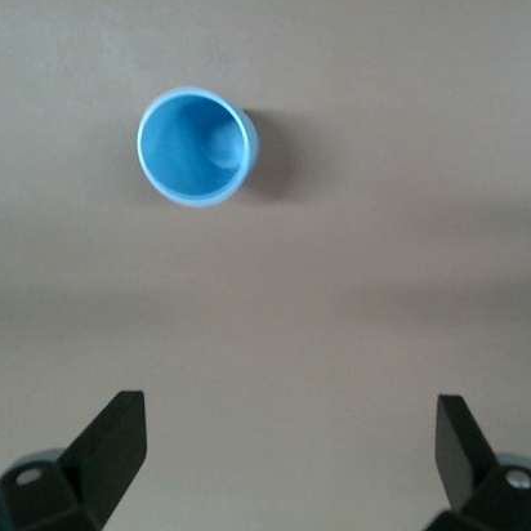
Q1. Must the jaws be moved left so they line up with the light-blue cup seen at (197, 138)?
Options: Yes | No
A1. Yes

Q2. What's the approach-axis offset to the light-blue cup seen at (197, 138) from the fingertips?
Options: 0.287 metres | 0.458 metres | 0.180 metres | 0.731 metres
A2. 0.287 metres

